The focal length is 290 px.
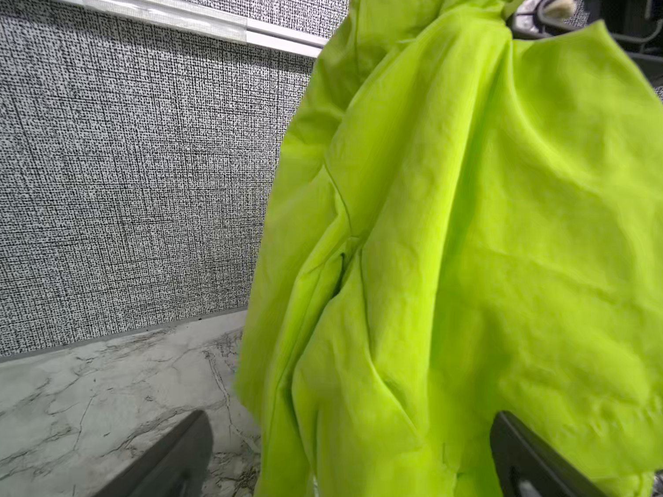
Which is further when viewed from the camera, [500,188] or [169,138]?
[169,138]

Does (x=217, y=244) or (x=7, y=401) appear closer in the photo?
(x=7, y=401)

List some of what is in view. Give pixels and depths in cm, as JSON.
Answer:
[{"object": "cloth", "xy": [486, 262], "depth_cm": 12.1}]

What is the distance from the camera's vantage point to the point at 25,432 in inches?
14.93

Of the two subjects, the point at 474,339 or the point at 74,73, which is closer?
the point at 474,339

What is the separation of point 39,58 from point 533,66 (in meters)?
0.548

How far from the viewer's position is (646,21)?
0.119 m

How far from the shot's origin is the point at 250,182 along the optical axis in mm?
576

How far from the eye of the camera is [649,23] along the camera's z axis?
11.8 cm

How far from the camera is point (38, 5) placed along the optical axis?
0.383 meters

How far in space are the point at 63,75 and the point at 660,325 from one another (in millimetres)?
610

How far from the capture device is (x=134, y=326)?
21.47 inches

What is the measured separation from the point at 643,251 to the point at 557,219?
0.029m

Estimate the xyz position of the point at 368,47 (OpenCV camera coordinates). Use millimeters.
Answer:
(22, -107, 169)

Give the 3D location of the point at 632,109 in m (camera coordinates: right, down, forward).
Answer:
(0.119, -0.052, 0.111)

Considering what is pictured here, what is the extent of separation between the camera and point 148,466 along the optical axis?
7.6cm

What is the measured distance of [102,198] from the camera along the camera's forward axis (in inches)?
19.03

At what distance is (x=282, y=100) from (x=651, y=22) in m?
0.502
